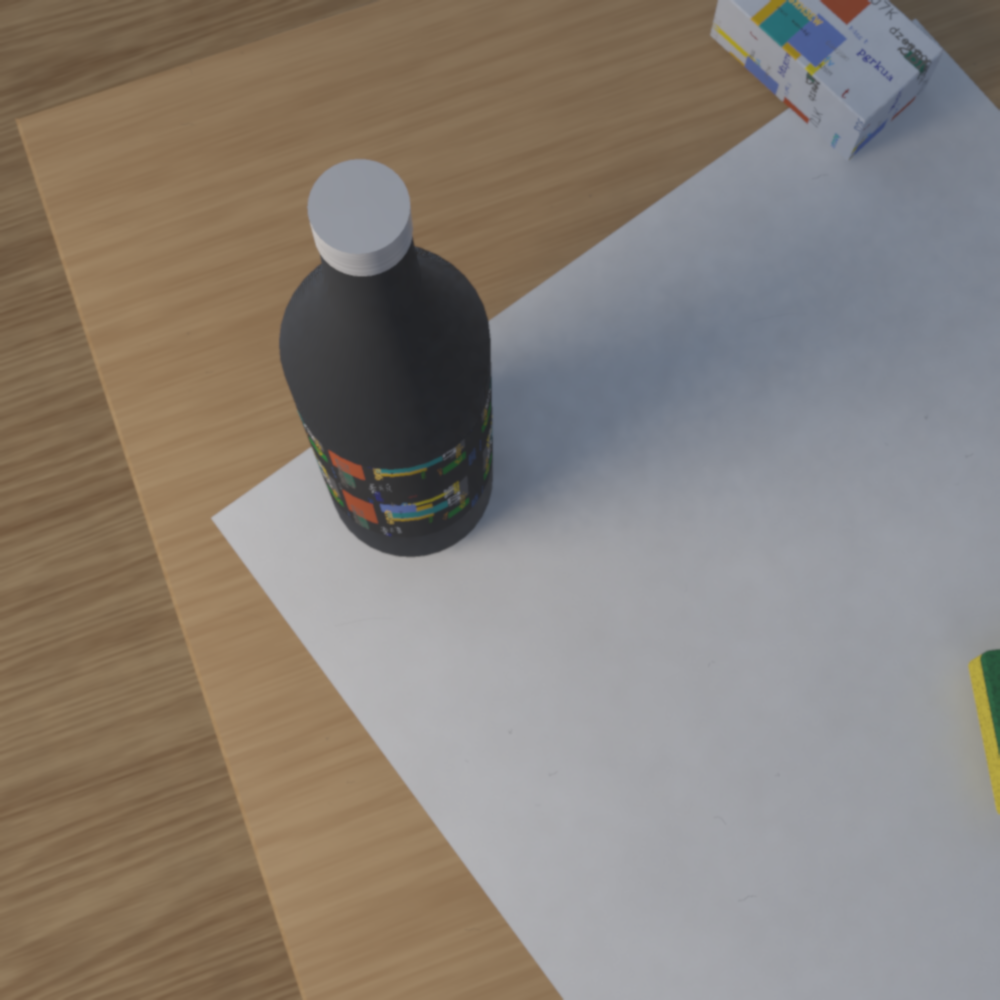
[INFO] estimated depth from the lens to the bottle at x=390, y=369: 57.1 cm
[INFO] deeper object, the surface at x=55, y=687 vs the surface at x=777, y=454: the surface at x=55, y=687
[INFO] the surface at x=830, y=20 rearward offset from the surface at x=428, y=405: 21.2 cm
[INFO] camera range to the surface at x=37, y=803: 139.1 cm
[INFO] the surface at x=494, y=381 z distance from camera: 80.2 cm
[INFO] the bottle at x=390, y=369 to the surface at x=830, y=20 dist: 35.3 cm
